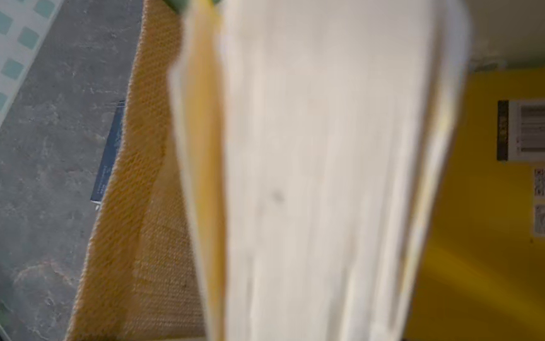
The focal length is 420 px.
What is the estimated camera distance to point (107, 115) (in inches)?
22.88

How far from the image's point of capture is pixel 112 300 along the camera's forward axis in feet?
0.747

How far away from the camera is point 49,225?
58.0 cm

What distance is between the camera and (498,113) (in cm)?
22.5

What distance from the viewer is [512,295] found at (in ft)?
0.659

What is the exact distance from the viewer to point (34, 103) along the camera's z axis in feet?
2.207

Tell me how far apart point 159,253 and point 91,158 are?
1.251 ft

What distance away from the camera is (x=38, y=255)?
0.575 m

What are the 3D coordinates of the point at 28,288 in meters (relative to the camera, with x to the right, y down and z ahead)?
(-0.324, 0.145, 0.569)

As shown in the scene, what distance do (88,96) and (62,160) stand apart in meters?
0.092

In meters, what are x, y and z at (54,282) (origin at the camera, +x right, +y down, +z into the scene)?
(-0.279, 0.132, 0.548)

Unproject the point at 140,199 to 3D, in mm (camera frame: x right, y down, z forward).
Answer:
(-73, 15, 237)

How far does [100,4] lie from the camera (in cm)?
65.4

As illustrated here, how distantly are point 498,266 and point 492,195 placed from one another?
0.033 m

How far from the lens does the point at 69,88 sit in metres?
0.636
